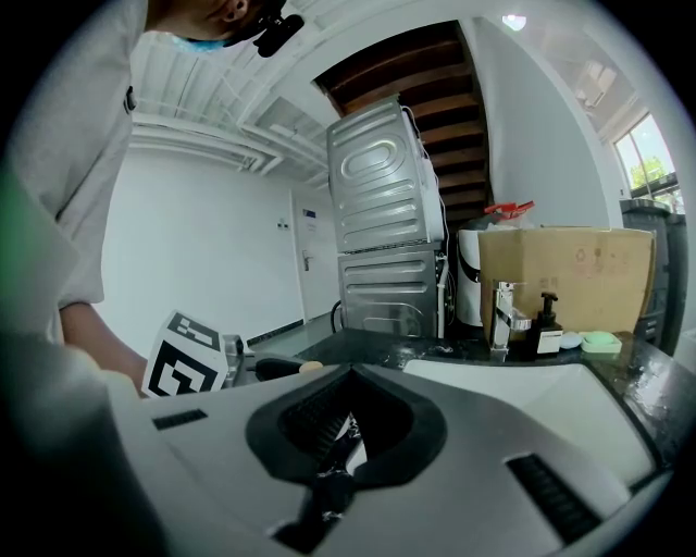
Which one is closer to the lens, pixel 418,357 or pixel 262,194, in this image?
pixel 418,357

What's the distance from my viewpoint to pixel 320,159, in m?
1.91

Tell me if pixel 234,198 is farther away than pixel 288,276. Return a boolean.
False

At what distance from the camera does pixel 269,141 appear, in m?
1.45

What's the z-distance of pixel 224,168 from the camera, in m?
1.49

How far is pixel 234,198 to pixel 262,194, in m?
0.41

